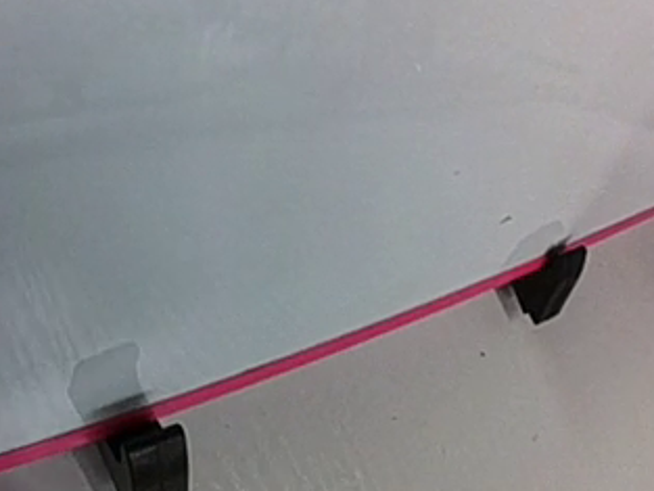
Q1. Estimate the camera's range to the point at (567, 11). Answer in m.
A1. 0.125 m

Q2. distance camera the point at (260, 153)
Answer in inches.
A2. 4.2 in

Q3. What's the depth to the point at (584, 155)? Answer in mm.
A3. 184 mm

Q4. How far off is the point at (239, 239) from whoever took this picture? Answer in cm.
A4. 11.9 cm

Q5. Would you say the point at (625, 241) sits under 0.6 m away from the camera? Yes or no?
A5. Yes

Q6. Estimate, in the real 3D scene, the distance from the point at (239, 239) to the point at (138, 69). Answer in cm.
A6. 4.4 cm

